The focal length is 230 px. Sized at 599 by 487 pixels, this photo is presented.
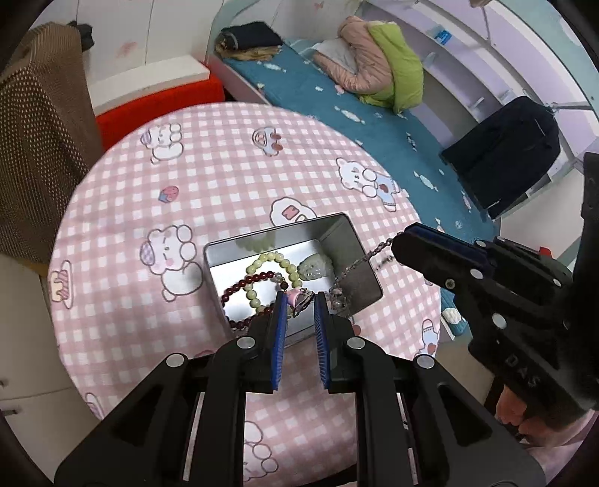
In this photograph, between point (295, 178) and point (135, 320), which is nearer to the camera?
point (135, 320)

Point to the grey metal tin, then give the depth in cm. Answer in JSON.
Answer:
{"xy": [352, 240], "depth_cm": 23.3}

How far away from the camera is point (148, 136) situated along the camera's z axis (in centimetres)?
25.3

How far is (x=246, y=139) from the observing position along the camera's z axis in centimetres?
31.3

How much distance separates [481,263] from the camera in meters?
0.091

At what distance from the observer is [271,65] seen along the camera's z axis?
972 mm

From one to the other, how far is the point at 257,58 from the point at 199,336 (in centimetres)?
131.6

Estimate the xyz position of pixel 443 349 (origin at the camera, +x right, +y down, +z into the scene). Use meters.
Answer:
(0.881, 0.664, 1.095)

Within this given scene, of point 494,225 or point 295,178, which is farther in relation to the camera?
point 494,225

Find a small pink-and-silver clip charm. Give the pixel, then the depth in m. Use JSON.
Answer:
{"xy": [299, 302], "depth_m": 0.132}

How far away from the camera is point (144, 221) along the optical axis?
21.4cm

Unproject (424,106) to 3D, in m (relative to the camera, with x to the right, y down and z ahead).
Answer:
(0.938, -1.013, 1.335)

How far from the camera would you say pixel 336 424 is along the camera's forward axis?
0.648 feet

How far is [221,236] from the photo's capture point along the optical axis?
243 mm

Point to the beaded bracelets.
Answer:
(258, 279)

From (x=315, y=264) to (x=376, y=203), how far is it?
0.168m

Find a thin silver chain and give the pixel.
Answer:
(360, 261)

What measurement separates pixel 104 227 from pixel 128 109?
35.33 inches

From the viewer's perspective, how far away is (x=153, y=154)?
0.810 ft

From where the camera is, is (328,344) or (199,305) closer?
(328,344)

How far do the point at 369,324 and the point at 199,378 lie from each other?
243mm
